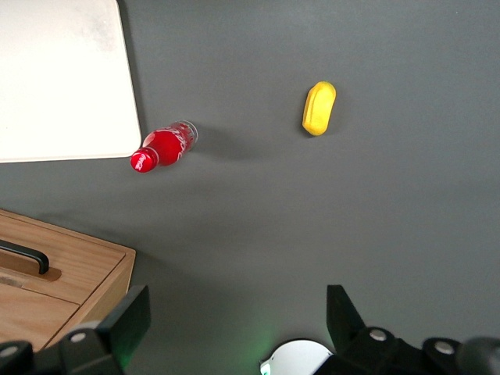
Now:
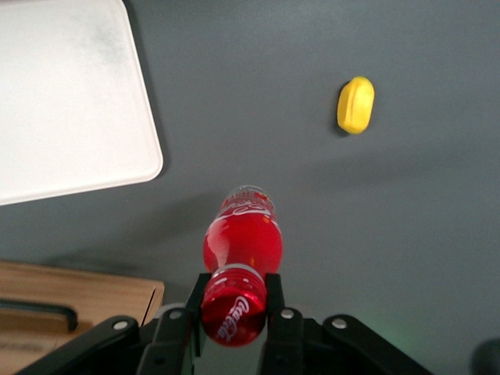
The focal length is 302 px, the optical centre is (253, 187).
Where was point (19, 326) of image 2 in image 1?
[1, 262]
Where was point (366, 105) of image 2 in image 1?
[325, 110]
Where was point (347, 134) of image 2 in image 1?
[309, 135]
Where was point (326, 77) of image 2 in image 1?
[295, 80]
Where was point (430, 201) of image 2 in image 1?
[395, 211]
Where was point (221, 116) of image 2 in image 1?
[195, 107]
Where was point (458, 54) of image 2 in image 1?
[429, 69]
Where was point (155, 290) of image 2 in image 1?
[125, 255]
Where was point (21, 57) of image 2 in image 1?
[31, 39]
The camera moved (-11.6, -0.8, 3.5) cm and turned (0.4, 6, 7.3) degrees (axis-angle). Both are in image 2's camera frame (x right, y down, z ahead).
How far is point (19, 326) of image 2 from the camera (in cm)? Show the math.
Same point in image 1: (1, 262)
Lens distortion: small
With the camera's turn undone = (1, 262) rotated by (-0.4, -6, -7.3) degrees = (-45, 309)
Disparity in x = -45 − 19 = -64 px
Pixels from centre = -45 − 253 = -298 px
Depth = (focal length × move right − pixels from centre × move ahead) / disparity = (302 × (-11.6) − (-298) × 3.5) / (-64) = (-3503.2 − (-1043)) / (-64) = -2460.2 / (-64) = 38.4 cm
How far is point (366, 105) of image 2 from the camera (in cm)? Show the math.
Same point in image 1: (325, 110)
Lens distortion: small
With the camera's turn undone = (325, 110) rotated by (-0.4, -6, -7.3) degrees = (282, 107)
Disparity in x = 282 − 366 = -84 px
Pixels from centre = 282 − 253 = 29 px
Depth = (focal length × move right − pixels from centre × move ahead) / disparity = (302 × (-11.6) − 29 × 3.5) / (-84) = (-3503.2 − 101.5) / (-84) = -3604.7 / (-84) = 42.9 cm
